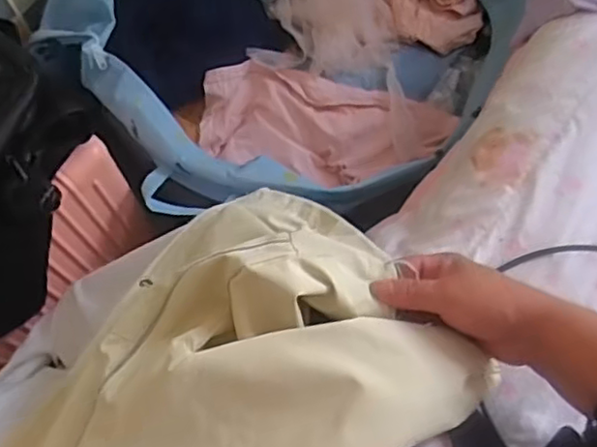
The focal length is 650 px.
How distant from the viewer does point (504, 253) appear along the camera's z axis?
0.560 metres

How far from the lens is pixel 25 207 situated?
2.003 feet

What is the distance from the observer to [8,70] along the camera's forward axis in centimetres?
57.3

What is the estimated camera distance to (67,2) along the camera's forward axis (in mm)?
812

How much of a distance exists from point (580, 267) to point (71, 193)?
48.4cm

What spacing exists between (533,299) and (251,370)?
18.2cm

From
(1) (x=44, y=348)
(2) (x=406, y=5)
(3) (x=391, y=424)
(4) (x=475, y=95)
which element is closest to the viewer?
(3) (x=391, y=424)

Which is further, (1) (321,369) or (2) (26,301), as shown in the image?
(2) (26,301)

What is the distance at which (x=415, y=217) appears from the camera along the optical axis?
0.641m

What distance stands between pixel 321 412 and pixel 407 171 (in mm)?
387

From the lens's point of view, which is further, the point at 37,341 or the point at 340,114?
the point at 340,114

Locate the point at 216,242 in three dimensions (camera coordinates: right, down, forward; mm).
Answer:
(-70, 15, 553)

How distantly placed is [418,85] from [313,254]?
0.500 m

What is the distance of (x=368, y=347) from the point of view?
1.389ft

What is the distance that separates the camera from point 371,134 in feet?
2.687

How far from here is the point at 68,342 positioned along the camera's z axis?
65.4 centimetres

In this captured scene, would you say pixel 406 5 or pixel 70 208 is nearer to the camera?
pixel 70 208

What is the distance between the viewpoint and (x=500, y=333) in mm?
429

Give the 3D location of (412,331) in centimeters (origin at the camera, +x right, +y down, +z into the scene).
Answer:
(7.6, 7.1, 44.2)

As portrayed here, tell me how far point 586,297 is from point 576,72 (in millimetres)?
218

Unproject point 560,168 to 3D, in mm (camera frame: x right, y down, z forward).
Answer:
(232, -49, 579)

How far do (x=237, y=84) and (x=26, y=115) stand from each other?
0.332 metres

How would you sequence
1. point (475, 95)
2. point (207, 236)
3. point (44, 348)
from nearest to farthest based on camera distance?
point (207, 236) < point (44, 348) < point (475, 95)
